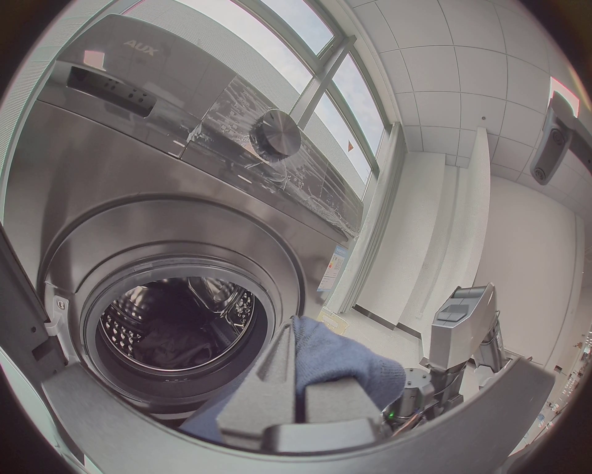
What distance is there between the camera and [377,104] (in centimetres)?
161.7

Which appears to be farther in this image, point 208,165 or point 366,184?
point 366,184

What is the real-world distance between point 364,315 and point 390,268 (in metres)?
0.785

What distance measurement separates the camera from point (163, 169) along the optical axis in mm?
112

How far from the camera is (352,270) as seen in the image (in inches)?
71.56

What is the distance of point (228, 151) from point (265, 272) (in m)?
0.170

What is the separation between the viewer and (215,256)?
0.180 m

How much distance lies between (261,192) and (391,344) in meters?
2.093

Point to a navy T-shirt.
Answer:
[346,363]

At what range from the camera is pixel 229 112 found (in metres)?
0.128

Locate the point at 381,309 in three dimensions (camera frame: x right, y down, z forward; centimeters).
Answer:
(123.2, 104.5, 201.0)

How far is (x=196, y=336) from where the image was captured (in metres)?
0.329

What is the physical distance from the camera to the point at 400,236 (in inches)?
80.89

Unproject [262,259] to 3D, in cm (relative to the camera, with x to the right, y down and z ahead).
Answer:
(-4.7, 3.3, 22.7)

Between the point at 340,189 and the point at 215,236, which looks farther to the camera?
the point at 340,189

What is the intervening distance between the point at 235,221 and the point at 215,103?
12.8cm

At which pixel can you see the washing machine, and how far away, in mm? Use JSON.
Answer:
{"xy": [154, 179], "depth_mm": 110}

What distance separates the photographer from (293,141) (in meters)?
0.178

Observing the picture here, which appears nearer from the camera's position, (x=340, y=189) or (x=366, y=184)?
(x=340, y=189)
